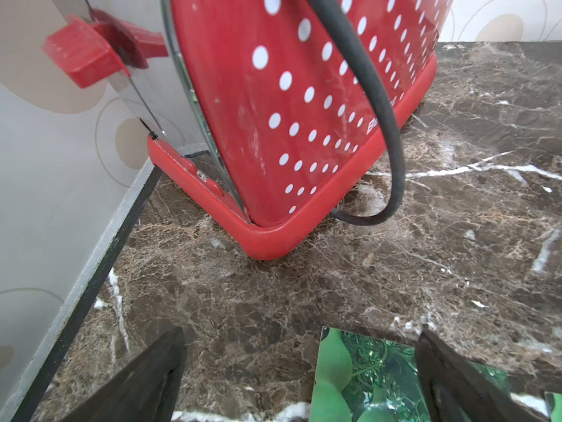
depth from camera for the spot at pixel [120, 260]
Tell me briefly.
The distance between the lens and the spot at pixel [120, 260] is 216 millimetres.
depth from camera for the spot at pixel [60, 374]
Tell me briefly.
The distance between the lens and the spot at pixel [60, 374] is 179 millimetres.
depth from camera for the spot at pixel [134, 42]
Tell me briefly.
The distance between the lens and the spot at pixel [134, 42] is 97 millimetres.
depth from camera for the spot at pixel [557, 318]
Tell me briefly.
The distance between the lens and the spot at pixel [557, 318] is 142 millimetres.
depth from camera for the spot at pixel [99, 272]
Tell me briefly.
The distance between the lens and the spot at pixel [99, 272] is 267 millimetres.
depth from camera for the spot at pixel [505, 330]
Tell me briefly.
The distance between the lens and the spot at pixel [505, 330] is 144 millimetres.
